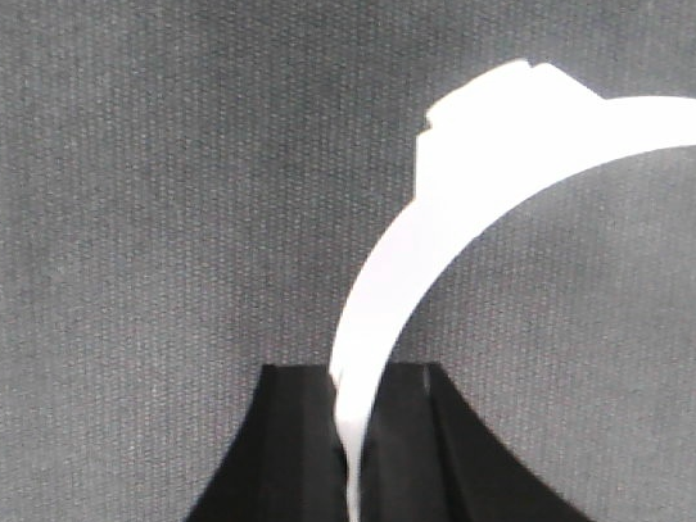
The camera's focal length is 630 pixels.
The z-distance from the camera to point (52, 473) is 19.6 cm.
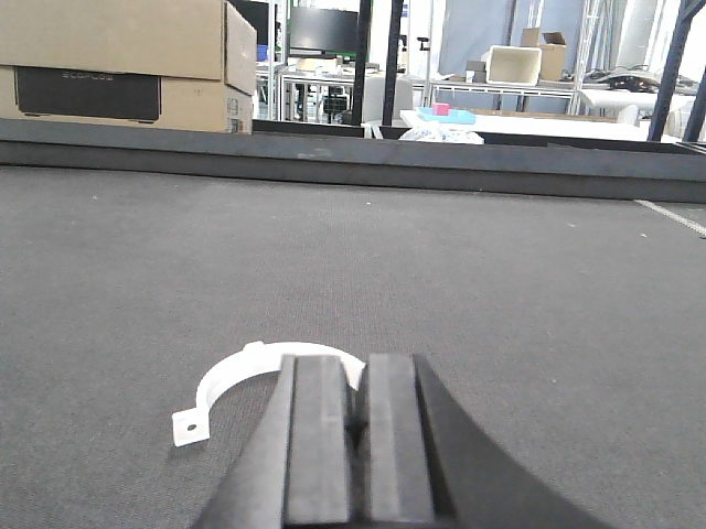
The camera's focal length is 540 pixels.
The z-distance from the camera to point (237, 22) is 95.2 cm.
